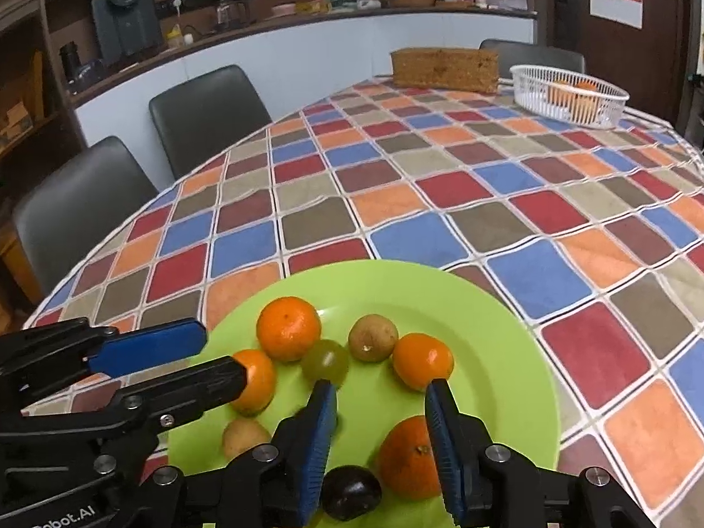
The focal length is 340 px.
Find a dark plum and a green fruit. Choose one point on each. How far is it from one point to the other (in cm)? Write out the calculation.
Dark plum: pixel (351, 492), depth ~ 13.3 cm
Green fruit: pixel (326, 359), depth ~ 18.0 cm
Offset across the image ~ 5.5 cm
Depth offset = 18.0 - 13.3 = 4.7 cm
Straight-line distance = sqrt(offset across the image**2 + depth offset**2) = sqrt(5.5**2 + 4.7**2) = 7.2 cm
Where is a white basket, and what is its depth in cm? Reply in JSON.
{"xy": [570, 94], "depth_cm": 46.0}
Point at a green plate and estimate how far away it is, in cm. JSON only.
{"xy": [492, 353], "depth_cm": 18.9}
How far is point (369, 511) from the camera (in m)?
0.14
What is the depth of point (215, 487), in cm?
6.6
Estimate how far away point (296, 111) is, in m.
0.66
